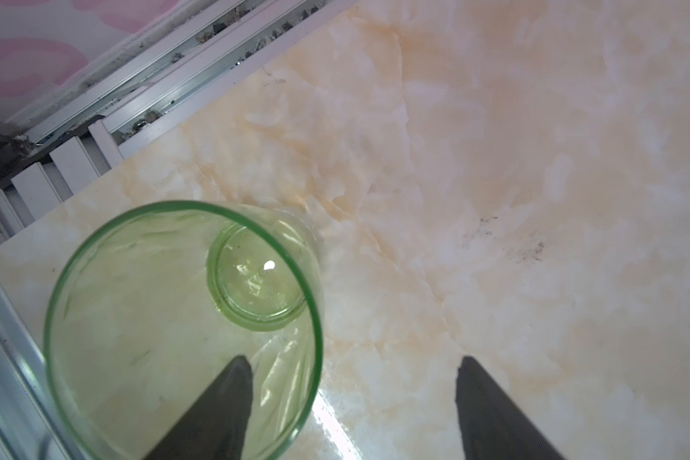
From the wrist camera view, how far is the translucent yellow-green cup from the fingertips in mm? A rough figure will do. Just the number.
107
